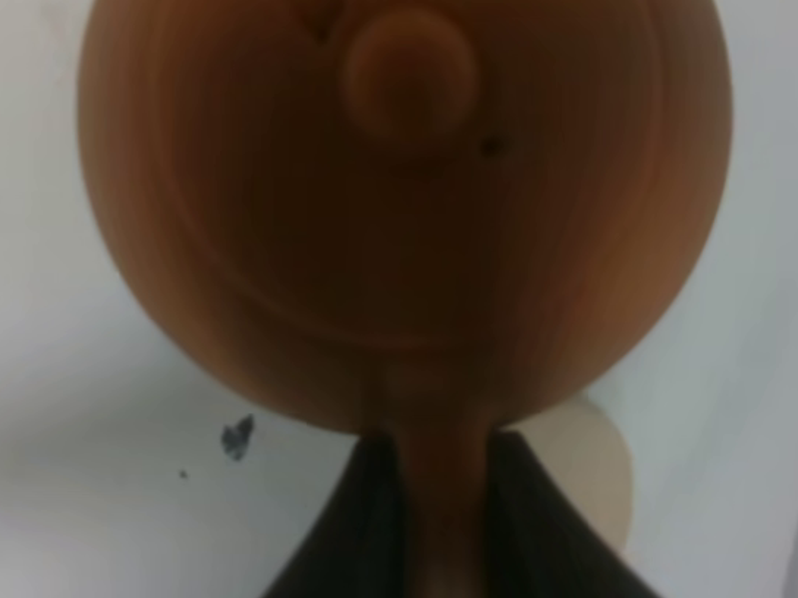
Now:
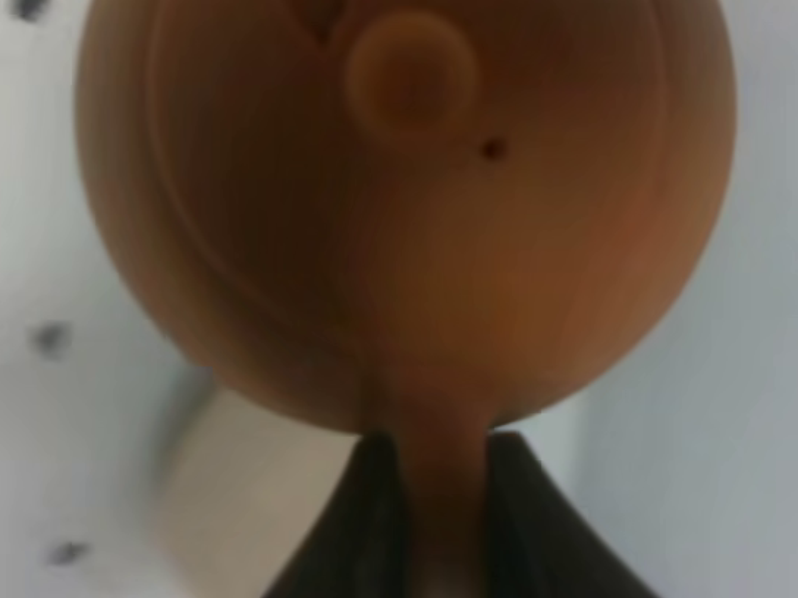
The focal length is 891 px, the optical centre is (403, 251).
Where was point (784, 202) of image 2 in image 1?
out of view
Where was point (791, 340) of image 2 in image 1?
out of view
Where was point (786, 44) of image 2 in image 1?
out of view
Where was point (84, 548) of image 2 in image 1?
out of view
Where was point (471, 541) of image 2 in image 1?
on the gripper
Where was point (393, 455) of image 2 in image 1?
on the gripper
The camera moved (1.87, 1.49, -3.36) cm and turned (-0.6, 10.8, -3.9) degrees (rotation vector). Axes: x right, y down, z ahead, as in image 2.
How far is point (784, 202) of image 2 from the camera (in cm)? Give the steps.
Match in image 1: out of view, so can't triangulate
Depth ≈ 39.4 cm
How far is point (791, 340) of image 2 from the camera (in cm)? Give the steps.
Match in image 1: out of view, so can't triangulate
Depth ≈ 40.2 cm
